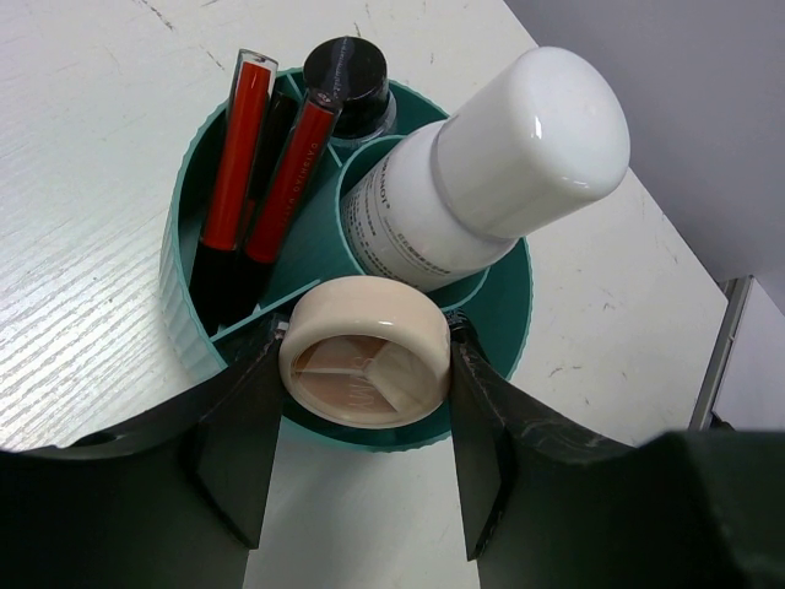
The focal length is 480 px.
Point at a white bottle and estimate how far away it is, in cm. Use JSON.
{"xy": [535, 147], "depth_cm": 9.5}
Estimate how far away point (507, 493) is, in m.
0.076
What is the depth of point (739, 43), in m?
0.387
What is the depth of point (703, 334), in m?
0.445
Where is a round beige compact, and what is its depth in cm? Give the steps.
Location: (363, 361)
Edge pixels: (280, 352), (448, 352)
Size in pixels = 448 - 280 = 168 px
Actual size ≈ 4.5 cm
Distance = focal length * actual size / size in pixels = 480 * 4.5 / 168 = 12.9 cm
